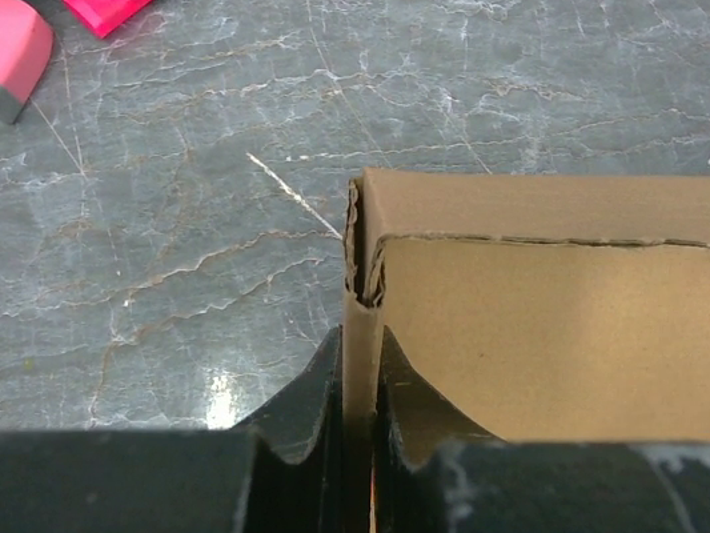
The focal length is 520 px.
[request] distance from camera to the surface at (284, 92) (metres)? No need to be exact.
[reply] 0.26 m
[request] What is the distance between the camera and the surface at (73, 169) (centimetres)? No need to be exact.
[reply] 24 cm
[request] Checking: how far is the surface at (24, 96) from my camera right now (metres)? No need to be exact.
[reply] 0.24 m
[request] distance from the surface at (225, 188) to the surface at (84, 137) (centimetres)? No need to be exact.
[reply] 7 cm
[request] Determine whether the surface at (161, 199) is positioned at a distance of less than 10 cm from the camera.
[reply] no
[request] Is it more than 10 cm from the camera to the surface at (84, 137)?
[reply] yes
